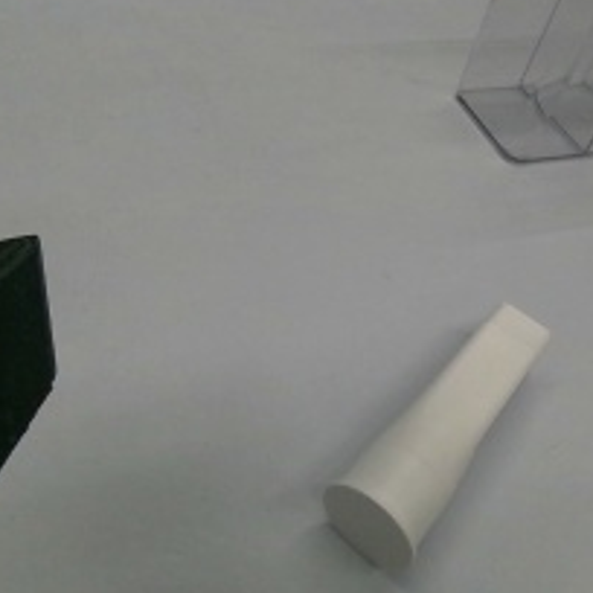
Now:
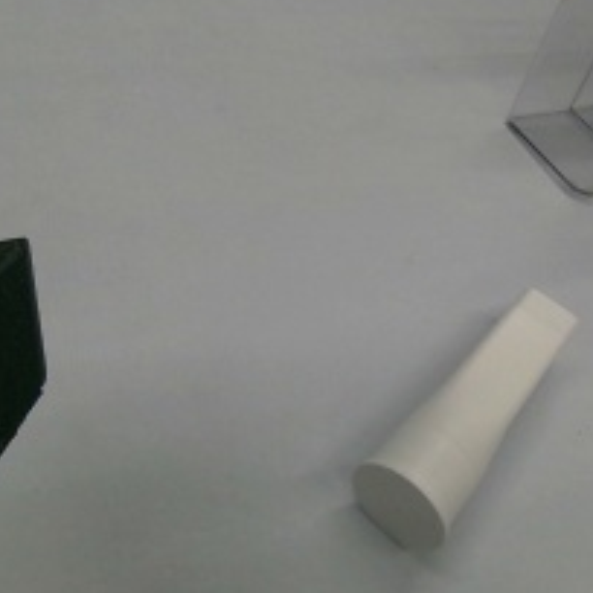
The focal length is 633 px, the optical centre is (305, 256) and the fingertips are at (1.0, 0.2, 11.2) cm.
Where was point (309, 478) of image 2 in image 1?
[283, 497]
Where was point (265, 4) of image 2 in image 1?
[248, 21]
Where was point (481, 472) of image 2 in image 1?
[451, 489]
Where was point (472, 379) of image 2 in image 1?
[442, 398]
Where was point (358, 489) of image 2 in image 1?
[330, 509]
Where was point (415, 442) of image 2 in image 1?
[385, 462]
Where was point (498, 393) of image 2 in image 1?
[468, 410]
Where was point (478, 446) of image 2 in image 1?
[447, 464]
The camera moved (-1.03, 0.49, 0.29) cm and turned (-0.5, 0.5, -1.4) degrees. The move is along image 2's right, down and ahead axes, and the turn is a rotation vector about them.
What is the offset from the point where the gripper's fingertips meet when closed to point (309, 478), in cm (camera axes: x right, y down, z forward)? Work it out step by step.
In image 1: (283, 497)
Lens distortion: small
Corrected for the turn = (283, 497) rotated by (0.5, -0.5, 1.4) degrees = (272, 490)
Disparity in x = 272 - 309 = -37 px
Pixels from centre = 272 - 305 = -33 px
Depth = (focal length × move right - pixels from centre × move ahead) / disparity = (633 × (-1.03) - (-33) × 0.29) / (-37) = (-651.99 - (-9.57)) / (-37) = -642.42 / (-37) = 17.4 cm
Right of the camera = (x - centre x) × depth / focal length = (309 - 305) × 17.4 / 633 = 0.1 cm
Down from the camera = (y - centre y) × depth / focal length = (478 - 256) × 17.4 / 633 = 6.1 cm
From the fingertips = (right, down, depth) - fingertips = (0.1, 6.1, 17.4) - (1.0, 0.2, 11.2) = (-0.9, 5.9, 6.2) cm
Between the fingers? no
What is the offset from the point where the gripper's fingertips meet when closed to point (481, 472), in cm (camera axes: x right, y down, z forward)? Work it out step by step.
In image 1: (451, 489)
Lens distortion: small
Corrected for the turn = (451, 489) rotated by (0.5, -0.5, 1.4) degrees = (439, 486)
Disparity in x = 439 - 481 = -42 px
Pixels from centre = 439 - 305 = 134 px
Depth = (focal length × move right - pixels from centre × move ahead) / disparity = (633 × (-1.03) - 134 × 0.29) / (-42) = (-651.99 - 38.86) / (-42) = -690.85 / (-42) = 16.4 cm
Right of the camera = (x - centre x) × depth / focal length = (481 - 305) × 16.4 / 633 = 4.6 cm
Down from the camera = (y - centre y) × depth / focal length = (472 - 256) × 16.4 / 633 = 5.6 cm
From the fingertips = (right, down, depth) - fingertips = (4.6, 5.6, 16.4) - (1.0, 0.2, 11.2) = (3.6, 5.4, 5.2) cm
Between the fingers? no
